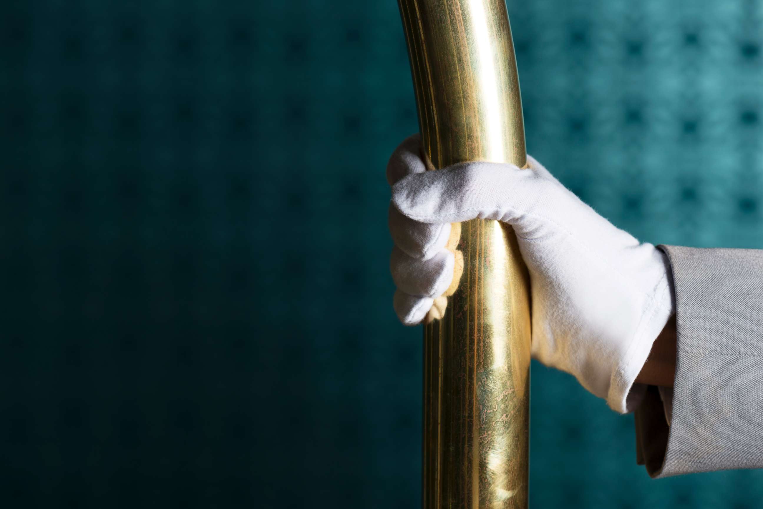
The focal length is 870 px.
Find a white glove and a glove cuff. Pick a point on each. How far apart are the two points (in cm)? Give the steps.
White glove: pixel (556, 252), depth ≈ 39.8 cm
Glove cuff: pixel (640, 351), depth ≈ 42.1 cm
Offset in the image plane ≈ 6.5 cm
Depth offset = 42.1 - 39.8 = 2.3 cm
Distance = √(offset in the image plane² + depth offset²) = √(6.5² + 2.3²) = 6.9 cm
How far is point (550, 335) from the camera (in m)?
0.425
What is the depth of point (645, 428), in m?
0.476
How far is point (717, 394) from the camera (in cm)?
41.3
